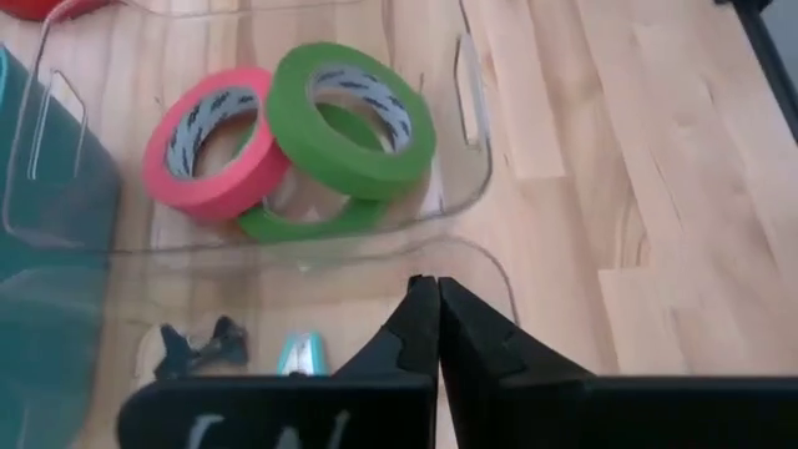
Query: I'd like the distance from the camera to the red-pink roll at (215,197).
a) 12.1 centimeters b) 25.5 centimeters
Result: b
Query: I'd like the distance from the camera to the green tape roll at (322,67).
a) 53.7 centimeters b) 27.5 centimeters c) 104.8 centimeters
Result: b
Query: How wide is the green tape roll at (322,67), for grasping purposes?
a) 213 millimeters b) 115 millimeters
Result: b
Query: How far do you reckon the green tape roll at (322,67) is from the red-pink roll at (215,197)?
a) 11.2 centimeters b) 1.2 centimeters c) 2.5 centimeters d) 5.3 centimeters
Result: a
